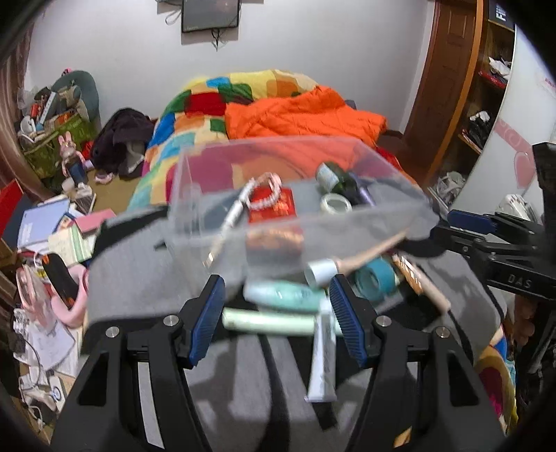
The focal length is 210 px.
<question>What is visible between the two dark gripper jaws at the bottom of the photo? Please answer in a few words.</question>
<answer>A slender, whitish object</answer>
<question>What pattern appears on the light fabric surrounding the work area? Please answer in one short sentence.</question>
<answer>The light fabric is patterned with dark triangles.</answer>
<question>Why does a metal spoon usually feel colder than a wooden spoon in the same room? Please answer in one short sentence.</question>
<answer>Metal conducts heat away from the hand faster than wood does.</answer>
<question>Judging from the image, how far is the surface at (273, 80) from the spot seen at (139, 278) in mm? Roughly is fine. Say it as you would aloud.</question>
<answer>Eight hundred eighty-two millimetres.</answer>
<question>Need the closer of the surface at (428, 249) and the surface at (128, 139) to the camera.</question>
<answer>The surface at (428, 249).</answer>
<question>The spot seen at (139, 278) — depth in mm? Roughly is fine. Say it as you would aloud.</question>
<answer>One hundred eighty-one millimetres.</answer>
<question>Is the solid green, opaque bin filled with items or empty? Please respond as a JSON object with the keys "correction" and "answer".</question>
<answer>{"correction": "The bin is clear and colourless rather than solid green and opaque.", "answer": "It contains several items."}</answer>
